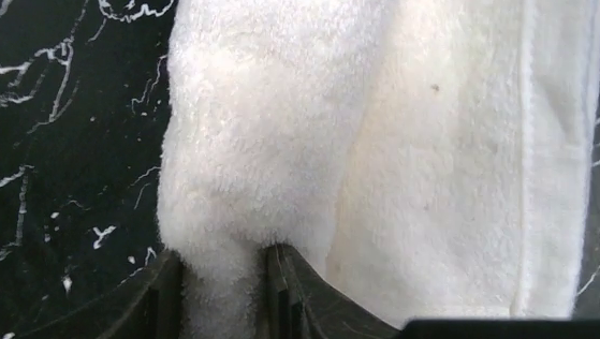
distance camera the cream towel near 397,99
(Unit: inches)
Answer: 6.1 inches.
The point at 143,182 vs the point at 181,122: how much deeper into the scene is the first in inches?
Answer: 2.5 inches.
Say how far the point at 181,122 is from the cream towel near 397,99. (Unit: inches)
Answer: 2.7 inches.
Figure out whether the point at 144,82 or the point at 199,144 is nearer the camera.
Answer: The point at 199,144.
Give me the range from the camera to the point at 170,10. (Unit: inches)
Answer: 7.7 inches.
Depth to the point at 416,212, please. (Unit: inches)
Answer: 6.0 inches.
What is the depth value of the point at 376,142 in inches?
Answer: 6.2 inches.
